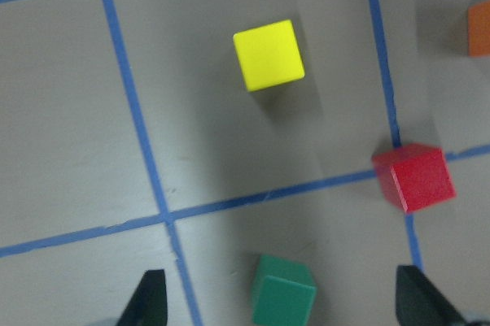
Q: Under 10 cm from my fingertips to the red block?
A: no
